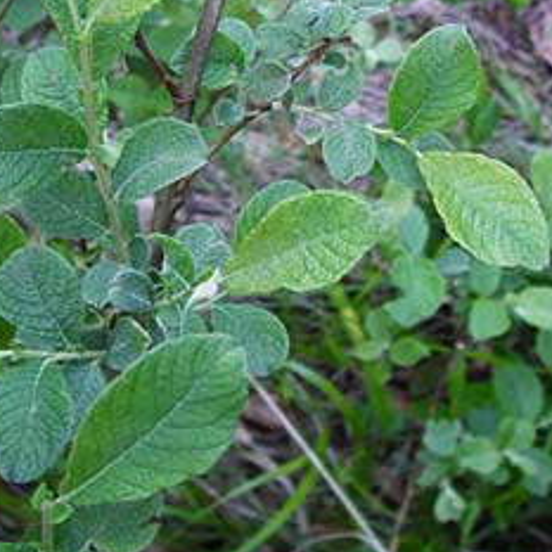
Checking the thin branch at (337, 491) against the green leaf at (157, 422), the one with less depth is the green leaf.
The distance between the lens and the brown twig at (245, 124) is 62.3 cm.
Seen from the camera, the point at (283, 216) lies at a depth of 52.4 cm.
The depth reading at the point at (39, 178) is 54.9 cm.
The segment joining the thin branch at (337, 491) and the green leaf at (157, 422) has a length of 40.5 cm.
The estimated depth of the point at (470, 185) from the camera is 56.1 cm.
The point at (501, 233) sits 55.3 cm from the camera.
